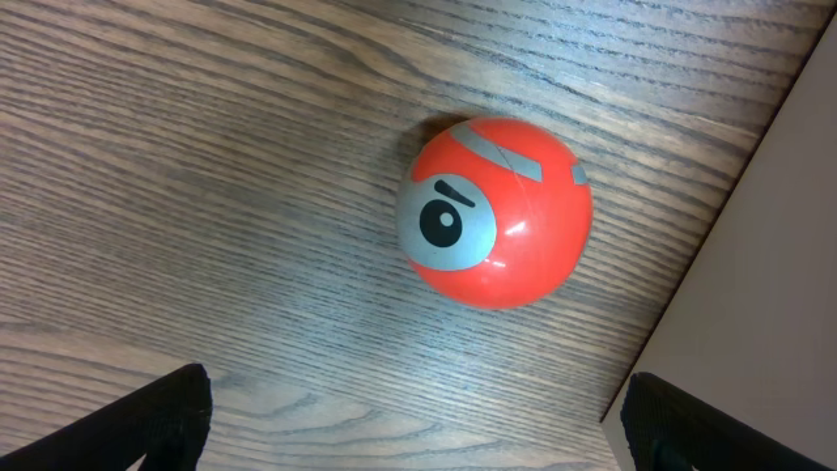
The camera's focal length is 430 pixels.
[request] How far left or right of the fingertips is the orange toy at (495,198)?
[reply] Right by 1.9 centimeters.
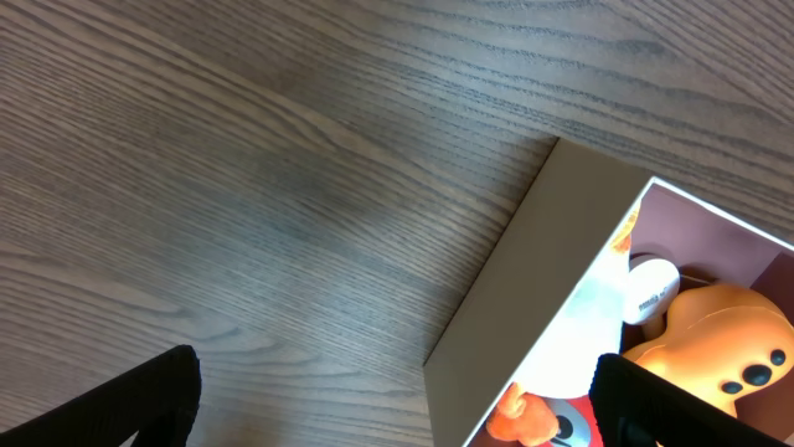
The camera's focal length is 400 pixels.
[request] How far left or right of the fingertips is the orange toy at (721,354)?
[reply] Right by 18.8 centimeters.
